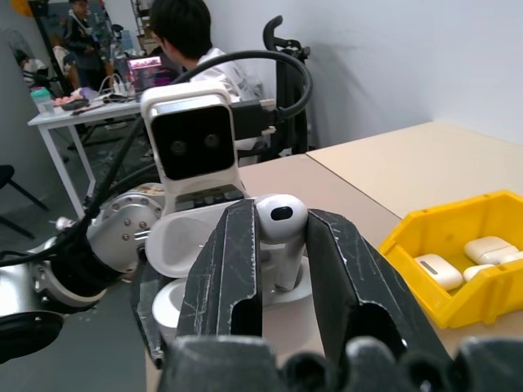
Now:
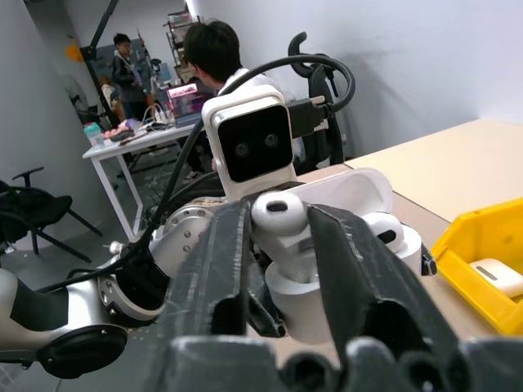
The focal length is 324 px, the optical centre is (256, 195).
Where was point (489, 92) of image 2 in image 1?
[443, 97]
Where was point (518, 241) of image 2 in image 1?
[458, 239]
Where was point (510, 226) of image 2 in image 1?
[452, 225]
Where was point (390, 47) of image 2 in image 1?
[358, 42]
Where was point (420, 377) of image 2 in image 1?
on the gripper
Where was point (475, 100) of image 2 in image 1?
[431, 102]
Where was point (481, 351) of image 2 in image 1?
on the gripper
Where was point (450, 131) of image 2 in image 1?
[406, 131]
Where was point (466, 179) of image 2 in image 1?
[417, 177]
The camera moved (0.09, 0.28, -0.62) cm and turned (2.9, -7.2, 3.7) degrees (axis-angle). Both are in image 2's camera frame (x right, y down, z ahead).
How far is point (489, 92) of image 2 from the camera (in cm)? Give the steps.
In image 1: (443, 97)
Lens distortion: small
Without the rotation = (443, 97) rotated by (-2.9, 7.2, -3.7) degrees = (491, 93)
Parallax in x = 491 - 489 = 2 px, too small to triangulate
Depth by eye ~ 79.1 cm
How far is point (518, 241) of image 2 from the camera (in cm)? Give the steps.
In image 1: (458, 239)
Lens distortion: small
Without the rotation = (458, 239) rotated by (-2.9, 7.2, -3.7) degrees = (525, 245)
Parallax in x = 525 - 518 = 7 px, too small to triangulate
Depth by eye ~ 35.3 cm
